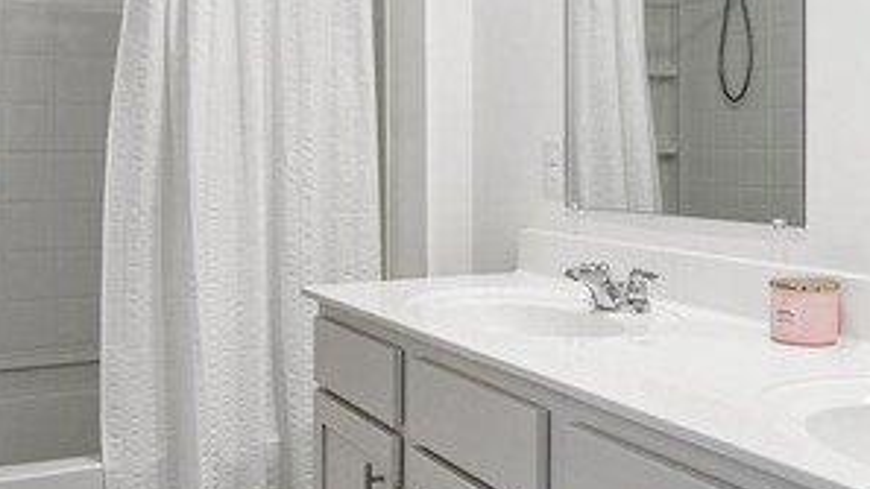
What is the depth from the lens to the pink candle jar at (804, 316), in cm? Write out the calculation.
Opposite edges: (768, 313), (842, 313)
Actual span parallel to the image plane: about 11.6 cm
Span in the image = 842 - 768 = 74 px
Focal length: about 990 px
Distance from the camera = focal length * actual span / span in the image = 990 * 11.6 / 74 = 155.2 cm
